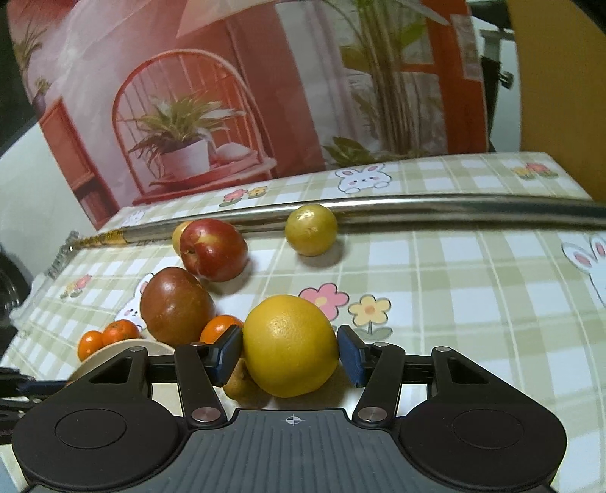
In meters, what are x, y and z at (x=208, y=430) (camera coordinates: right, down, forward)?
(-0.018, 0.035, 0.052)

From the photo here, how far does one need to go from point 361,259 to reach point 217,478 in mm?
233

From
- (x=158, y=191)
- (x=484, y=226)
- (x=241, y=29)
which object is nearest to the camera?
(x=484, y=226)

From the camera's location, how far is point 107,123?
61.2 centimetres

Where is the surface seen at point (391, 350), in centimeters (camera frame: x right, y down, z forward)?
(3.5, 3.0, 9.2)

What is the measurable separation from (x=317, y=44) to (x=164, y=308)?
55.8 centimetres

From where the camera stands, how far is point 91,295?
0.369 m

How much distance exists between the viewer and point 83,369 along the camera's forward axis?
0.642 feet

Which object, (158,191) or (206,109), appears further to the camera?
(158,191)

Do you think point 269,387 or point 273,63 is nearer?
point 269,387

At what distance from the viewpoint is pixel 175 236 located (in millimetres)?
311

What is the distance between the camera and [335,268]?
10.07 inches

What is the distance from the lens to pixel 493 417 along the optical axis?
47 mm

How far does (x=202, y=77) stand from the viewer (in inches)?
20.35

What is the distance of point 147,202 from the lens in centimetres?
79.4

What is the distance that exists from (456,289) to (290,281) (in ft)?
0.478

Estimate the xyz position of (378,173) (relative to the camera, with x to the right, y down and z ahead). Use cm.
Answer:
(12.3, -13.0, 37.5)

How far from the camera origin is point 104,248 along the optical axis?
0.487 metres

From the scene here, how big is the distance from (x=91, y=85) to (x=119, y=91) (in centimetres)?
12.3

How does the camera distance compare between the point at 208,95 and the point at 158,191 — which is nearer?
the point at 208,95

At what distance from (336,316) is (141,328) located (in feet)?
0.686

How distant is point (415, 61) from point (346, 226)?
1.463ft

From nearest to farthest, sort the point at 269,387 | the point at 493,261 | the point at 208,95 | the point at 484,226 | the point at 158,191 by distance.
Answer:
the point at 269,387, the point at 493,261, the point at 484,226, the point at 208,95, the point at 158,191
